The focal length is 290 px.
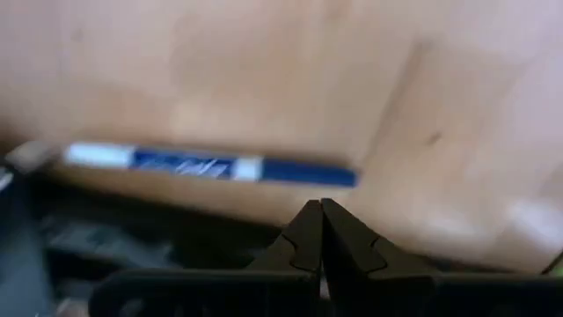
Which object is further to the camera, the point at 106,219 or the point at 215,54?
the point at 106,219

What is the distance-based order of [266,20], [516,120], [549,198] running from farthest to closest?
1. [549,198]
2. [516,120]
3. [266,20]

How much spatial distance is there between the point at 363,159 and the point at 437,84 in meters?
0.044

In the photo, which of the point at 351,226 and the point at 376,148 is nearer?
the point at 351,226

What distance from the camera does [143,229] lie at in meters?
0.138

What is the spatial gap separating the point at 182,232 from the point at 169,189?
2.2 cm

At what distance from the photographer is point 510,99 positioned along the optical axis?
0.123 m

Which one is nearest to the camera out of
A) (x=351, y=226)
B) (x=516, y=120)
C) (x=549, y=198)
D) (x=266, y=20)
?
(x=351, y=226)

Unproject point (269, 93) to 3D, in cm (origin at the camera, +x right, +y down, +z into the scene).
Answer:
(-0.6, -2.8, 12.0)

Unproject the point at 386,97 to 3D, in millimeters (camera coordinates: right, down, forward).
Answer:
(44, -27, 122)

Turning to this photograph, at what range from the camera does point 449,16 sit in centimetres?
10.8

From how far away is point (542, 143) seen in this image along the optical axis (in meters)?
0.133

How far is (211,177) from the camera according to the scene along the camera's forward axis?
0.441ft

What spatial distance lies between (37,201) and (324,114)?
138 millimetres

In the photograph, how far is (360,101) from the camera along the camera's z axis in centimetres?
12.2

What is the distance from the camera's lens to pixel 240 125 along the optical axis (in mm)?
126

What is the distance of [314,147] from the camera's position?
0.131 meters

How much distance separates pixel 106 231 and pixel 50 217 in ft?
0.085

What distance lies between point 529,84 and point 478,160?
38 millimetres

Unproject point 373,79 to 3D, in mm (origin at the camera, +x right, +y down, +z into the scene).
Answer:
(37, -34, 118)

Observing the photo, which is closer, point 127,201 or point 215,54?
point 215,54

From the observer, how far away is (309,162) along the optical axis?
0.443ft

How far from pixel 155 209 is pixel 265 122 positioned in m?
0.072
